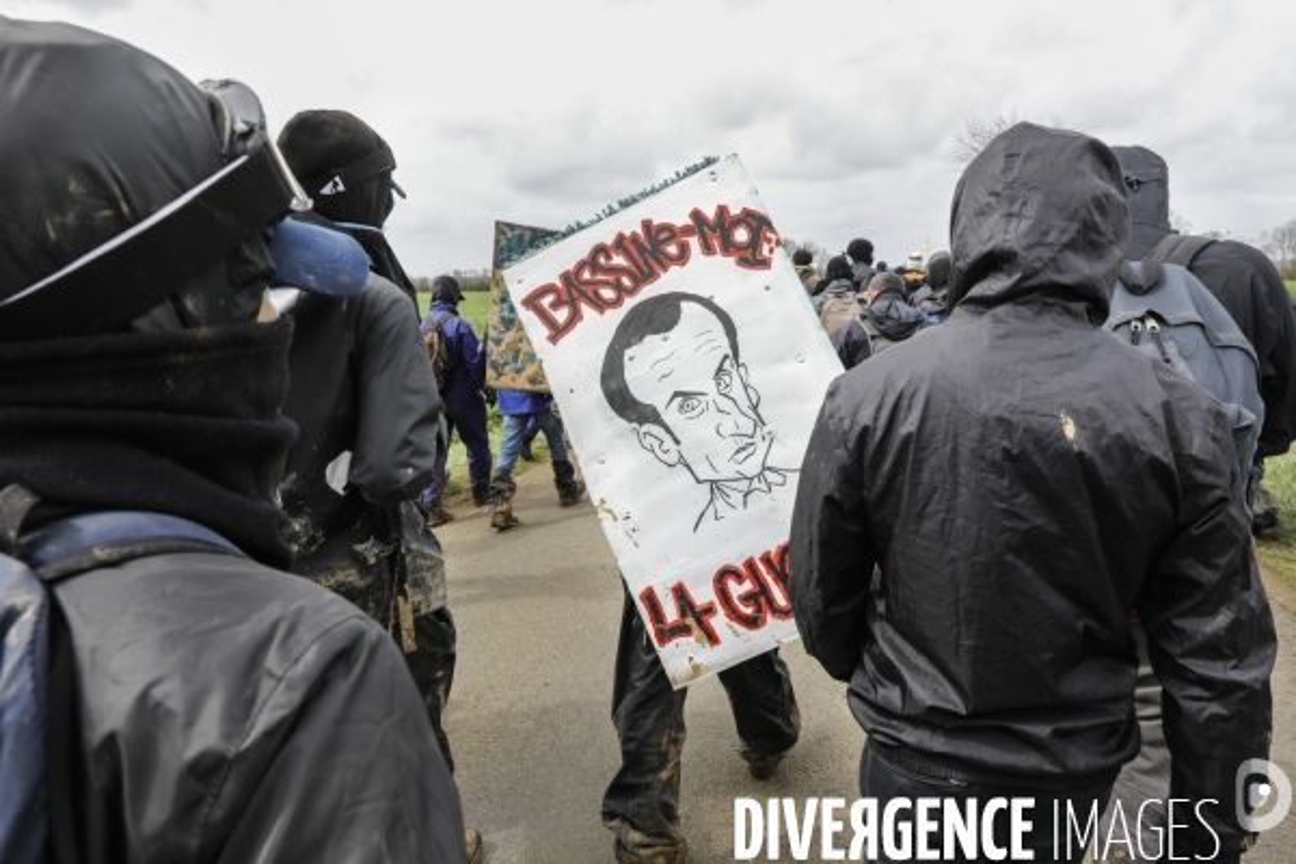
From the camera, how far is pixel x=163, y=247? 0.867 meters
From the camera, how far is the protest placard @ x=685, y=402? 1.961 meters
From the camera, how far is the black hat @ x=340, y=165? 1.979 meters
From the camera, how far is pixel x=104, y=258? 0.840 meters
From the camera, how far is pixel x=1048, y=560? 1.344 meters
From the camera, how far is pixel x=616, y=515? 1.928 meters
